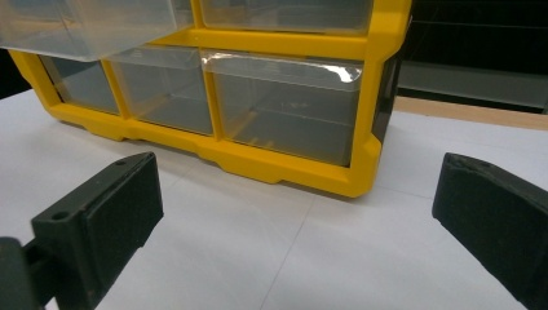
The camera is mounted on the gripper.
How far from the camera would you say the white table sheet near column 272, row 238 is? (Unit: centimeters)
19.5 centimeters
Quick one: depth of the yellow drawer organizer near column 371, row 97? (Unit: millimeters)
166 millimeters
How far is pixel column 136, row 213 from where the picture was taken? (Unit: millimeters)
79 millimeters
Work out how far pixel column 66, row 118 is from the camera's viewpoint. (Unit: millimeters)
334 millimeters
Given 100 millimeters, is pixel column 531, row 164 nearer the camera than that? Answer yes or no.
no
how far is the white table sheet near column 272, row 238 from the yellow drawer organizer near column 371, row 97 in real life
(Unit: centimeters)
11.3 centimeters
